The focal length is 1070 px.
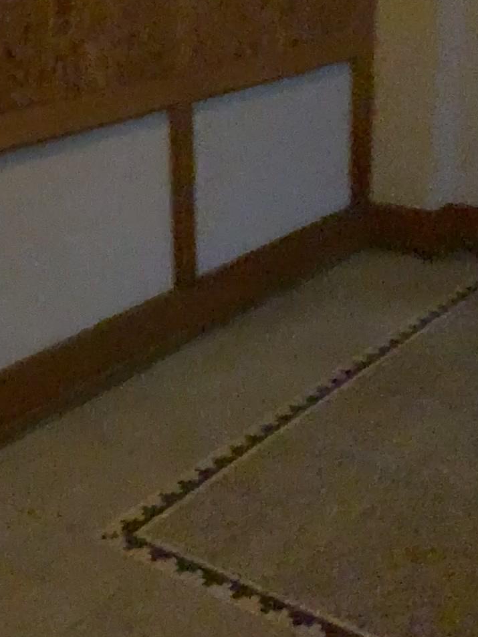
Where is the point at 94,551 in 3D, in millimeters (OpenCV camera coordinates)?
(-356, 568, 2696)

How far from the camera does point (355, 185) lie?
476 centimetres

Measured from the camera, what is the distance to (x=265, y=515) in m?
2.85

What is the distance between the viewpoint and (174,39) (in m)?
3.47

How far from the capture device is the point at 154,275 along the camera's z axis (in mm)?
3677

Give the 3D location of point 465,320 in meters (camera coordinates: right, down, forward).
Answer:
(0.84, 0.00, 4.09)

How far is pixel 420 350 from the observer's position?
3.84 metres

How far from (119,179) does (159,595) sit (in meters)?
1.41

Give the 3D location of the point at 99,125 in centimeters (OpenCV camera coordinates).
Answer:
(-43, -60, 328)

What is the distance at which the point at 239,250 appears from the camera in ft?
13.4

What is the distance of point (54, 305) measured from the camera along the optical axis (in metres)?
3.29

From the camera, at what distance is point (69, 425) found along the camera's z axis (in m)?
3.29

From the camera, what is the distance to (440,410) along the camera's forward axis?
11.2 feet
